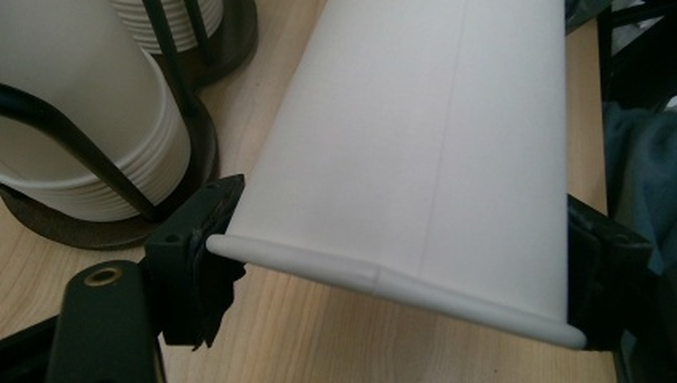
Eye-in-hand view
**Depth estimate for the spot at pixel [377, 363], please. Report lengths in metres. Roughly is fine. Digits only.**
0.18

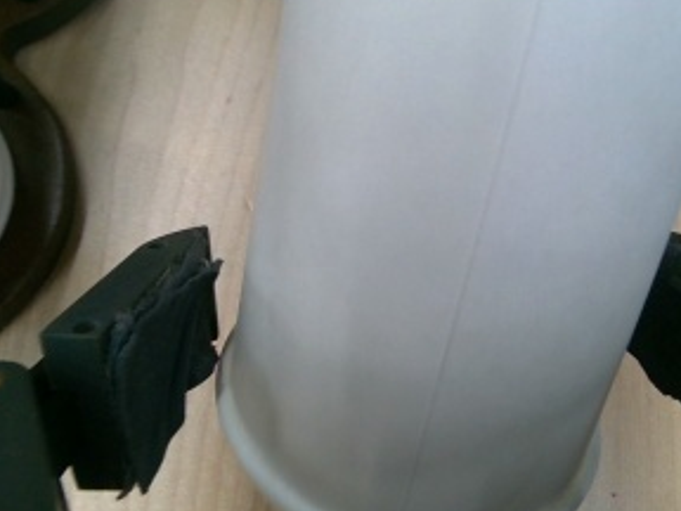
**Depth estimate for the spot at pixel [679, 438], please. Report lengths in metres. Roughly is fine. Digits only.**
0.17

